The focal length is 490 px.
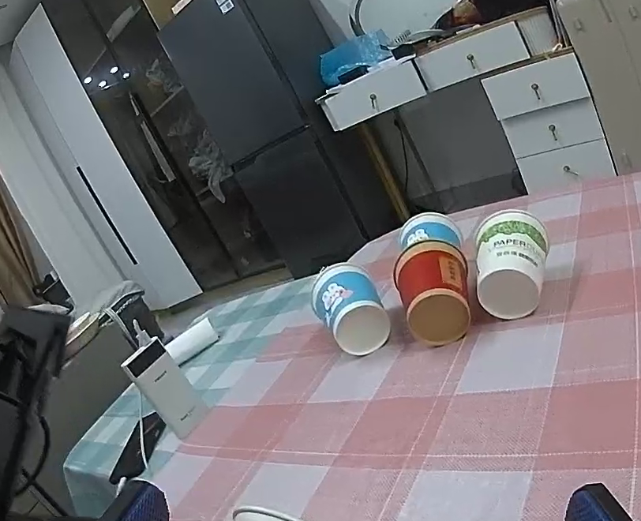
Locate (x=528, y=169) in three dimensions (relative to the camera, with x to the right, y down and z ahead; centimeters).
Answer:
(76.1, -36.6, 167.8)

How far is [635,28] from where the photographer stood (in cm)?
121.7

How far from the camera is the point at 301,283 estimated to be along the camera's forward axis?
3.629 feet

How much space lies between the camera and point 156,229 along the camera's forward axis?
2943 millimetres

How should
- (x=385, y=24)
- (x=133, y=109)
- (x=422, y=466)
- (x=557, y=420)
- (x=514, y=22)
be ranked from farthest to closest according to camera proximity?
(x=133, y=109)
(x=385, y=24)
(x=514, y=22)
(x=422, y=466)
(x=557, y=420)

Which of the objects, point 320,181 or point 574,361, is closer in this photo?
point 574,361

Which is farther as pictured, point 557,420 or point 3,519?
point 557,420

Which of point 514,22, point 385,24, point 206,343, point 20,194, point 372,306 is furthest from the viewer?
point 20,194

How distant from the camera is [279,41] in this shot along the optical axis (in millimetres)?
1995

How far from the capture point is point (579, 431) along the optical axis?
0.805 ft

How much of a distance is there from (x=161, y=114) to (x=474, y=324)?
8.298 ft

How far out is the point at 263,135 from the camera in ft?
7.059

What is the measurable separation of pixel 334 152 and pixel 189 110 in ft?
2.943

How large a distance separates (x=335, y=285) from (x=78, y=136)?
3020 millimetres

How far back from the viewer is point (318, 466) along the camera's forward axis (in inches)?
13.47

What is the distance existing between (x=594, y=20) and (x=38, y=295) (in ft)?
15.340

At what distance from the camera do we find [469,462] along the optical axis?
10.66 inches

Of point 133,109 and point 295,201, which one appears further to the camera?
point 133,109

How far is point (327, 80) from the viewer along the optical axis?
82.05 inches

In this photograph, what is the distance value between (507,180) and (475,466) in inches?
84.72

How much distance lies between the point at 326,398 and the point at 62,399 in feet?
3.024

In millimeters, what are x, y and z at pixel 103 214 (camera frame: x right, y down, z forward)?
(-1499, -370, 3117)

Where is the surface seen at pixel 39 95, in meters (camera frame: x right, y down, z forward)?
(-1.983, -1.253, 2.884)
